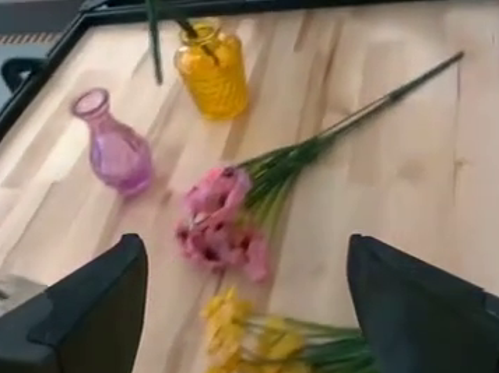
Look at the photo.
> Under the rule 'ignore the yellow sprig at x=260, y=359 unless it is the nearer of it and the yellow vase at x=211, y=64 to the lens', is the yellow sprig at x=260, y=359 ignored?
no
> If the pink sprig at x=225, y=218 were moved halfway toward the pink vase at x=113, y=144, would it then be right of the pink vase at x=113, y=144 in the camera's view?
yes
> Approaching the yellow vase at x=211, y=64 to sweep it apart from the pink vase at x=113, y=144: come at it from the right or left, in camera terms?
left
